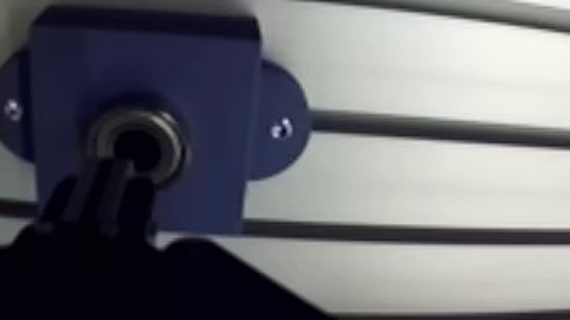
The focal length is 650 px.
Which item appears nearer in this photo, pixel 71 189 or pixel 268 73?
pixel 71 189

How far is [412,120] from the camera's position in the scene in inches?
9.89

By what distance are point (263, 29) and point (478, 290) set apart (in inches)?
6.38

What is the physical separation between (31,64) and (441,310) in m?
0.21

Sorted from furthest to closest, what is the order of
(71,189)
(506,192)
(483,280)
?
(483,280) > (506,192) > (71,189)

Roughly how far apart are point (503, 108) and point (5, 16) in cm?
19.3

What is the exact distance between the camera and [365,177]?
0.26 metres

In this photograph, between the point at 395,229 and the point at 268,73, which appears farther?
the point at 395,229

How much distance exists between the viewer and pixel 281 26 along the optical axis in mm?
223

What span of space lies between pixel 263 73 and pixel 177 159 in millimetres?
43

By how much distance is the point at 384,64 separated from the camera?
9.19 inches

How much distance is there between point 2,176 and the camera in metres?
0.24

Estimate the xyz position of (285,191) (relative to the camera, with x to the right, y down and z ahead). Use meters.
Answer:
(0.000, 0.012, 0.256)

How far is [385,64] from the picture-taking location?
0.23m

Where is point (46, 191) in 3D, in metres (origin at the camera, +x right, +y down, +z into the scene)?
(-0.084, 0.012, 0.218)

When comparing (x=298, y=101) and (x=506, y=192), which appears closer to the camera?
(x=298, y=101)

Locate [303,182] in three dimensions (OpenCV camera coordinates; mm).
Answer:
(7, 9, 255)

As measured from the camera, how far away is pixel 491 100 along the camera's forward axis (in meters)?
0.24

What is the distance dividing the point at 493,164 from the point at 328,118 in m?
0.07

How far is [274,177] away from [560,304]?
0.554 ft

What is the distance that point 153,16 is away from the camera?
0.687 ft

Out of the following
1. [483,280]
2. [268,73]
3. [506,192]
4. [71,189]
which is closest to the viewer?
[71,189]

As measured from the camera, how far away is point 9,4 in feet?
0.69
